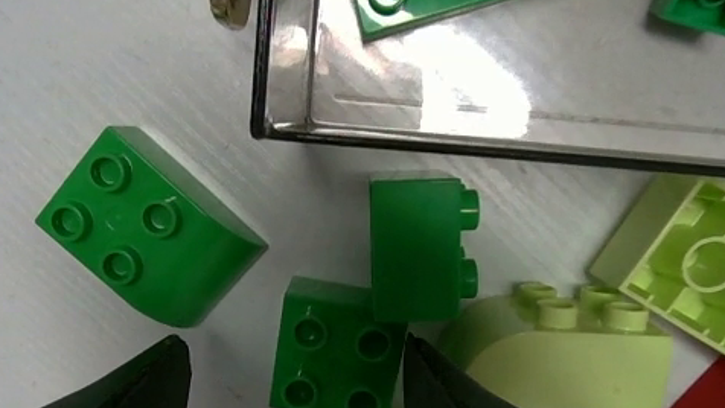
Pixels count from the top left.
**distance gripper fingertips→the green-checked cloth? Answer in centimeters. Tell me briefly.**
I don't see the green-checked cloth anywhere in the frame.

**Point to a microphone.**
I'd need a view that shows the microphone, and this one doesn't.

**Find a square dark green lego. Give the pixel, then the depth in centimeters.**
x=334, y=344, 14.7 cm

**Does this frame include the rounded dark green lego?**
yes

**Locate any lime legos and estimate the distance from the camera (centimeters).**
x=556, y=344, 13.3 cm

